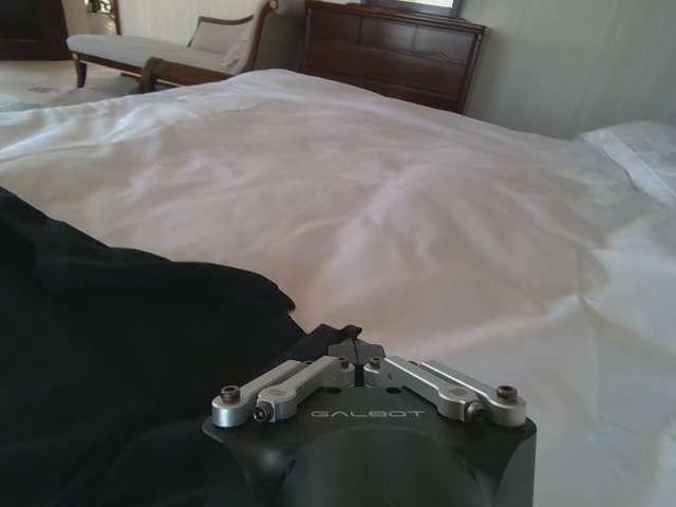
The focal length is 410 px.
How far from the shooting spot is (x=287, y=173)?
0.595 m

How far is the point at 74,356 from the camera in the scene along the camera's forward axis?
10.45 inches

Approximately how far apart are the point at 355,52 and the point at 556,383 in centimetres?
277.3

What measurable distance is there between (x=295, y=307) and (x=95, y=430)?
172mm

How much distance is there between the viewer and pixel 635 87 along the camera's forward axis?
258.0 cm

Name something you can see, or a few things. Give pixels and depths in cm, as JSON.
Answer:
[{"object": "black fabric", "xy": [128, 350], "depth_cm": 27.7}]

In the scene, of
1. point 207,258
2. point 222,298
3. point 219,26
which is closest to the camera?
point 222,298

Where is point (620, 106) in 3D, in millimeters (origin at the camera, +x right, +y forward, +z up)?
(1859, 2648, 976)

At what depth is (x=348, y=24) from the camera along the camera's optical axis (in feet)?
8.627

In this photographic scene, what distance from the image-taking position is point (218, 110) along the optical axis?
0.812 metres

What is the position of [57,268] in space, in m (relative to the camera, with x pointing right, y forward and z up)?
(-0.210, 0.313, -0.009)

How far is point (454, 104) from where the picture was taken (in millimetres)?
2587

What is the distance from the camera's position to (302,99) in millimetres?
1024

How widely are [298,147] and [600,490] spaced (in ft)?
2.001

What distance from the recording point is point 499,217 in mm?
543

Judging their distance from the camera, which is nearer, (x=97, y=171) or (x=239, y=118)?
(x=97, y=171)

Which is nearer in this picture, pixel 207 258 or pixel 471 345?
pixel 471 345

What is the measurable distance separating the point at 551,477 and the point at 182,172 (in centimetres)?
51.5
